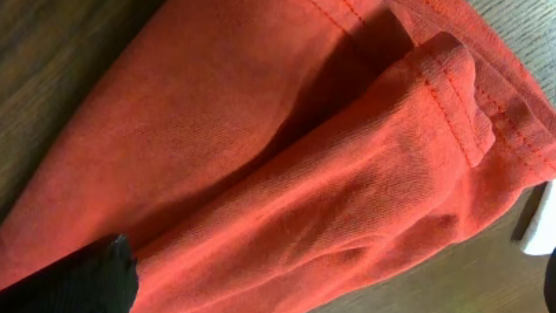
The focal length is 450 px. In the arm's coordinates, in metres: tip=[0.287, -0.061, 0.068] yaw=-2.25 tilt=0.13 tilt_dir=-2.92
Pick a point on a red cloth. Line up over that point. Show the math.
Red cloth: at (315, 126)
Going straight down, the gripper lands at: (324, 127)
Error right in the image ~ -0.003 m
Error up in the image ~ -0.005 m
Image right, in the arm's axes = (cos(yaw), sin(yaw)) = (cos(-2.25), sin(-2.25)) = (-0.628, -0.778)
Image up, in the arm's axes = (-sin(yaw), cos(yaw)) = (0.778, -0.628)
Move = error right * image right + error up * image up = -0.003 * (-0.628, -0.778) + (-0.005) * (0.778, -0.628) = (-0.002, 0.005) m
Target = tip + move = (0.287, -0.061) + (-0.002, 0.005) = (0.285, -0.056) m
Distance to move = sqrt((-0.002)**2 + 0.005**2) = 0.005 m
Already lined up (within 0.02 m)? 0.005 < 0.02, so yes
